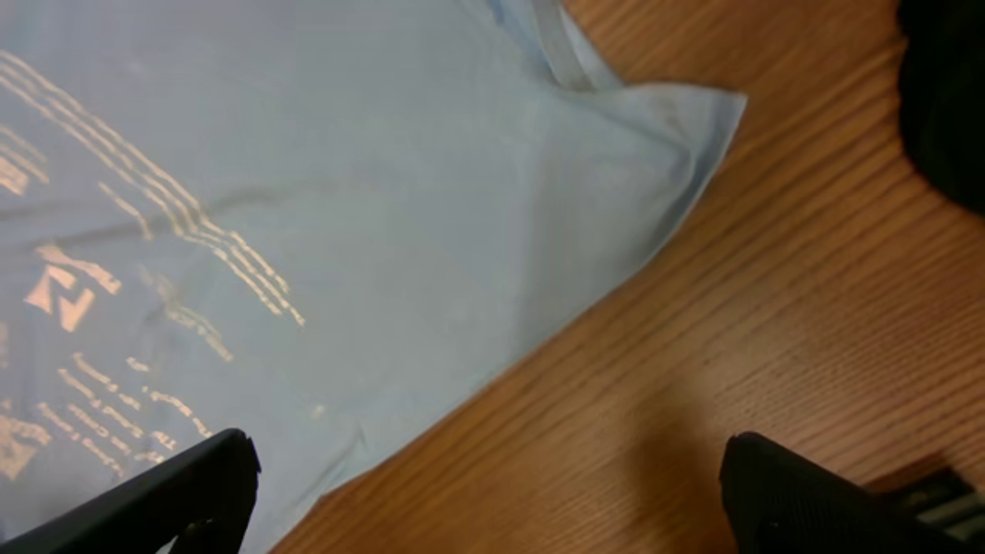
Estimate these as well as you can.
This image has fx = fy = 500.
Aligning the TCP with the black cloth located at x=942, y=76 requires a shift to the right.
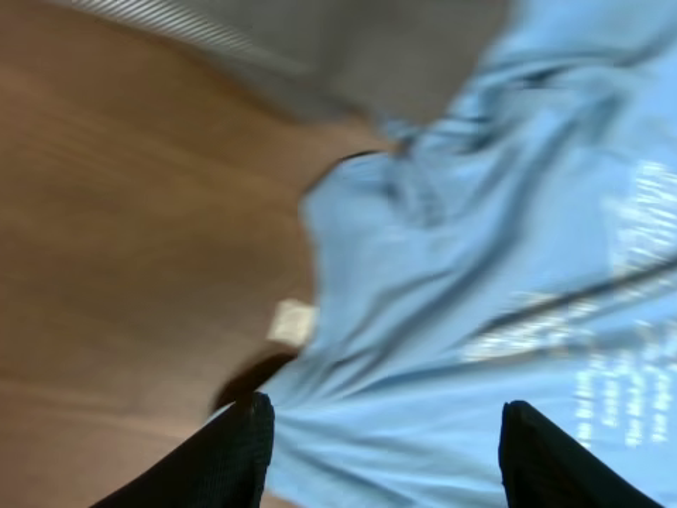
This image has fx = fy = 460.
Aligning the TCP with the blue cloth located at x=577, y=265 requires a shift to the right.
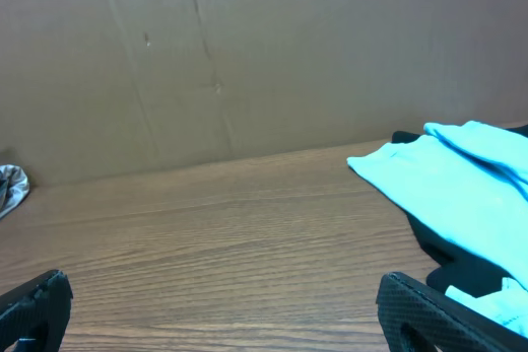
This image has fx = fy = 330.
Aligning the TCP with the black cloth located at x=466, y=271 requires a shift to the right.
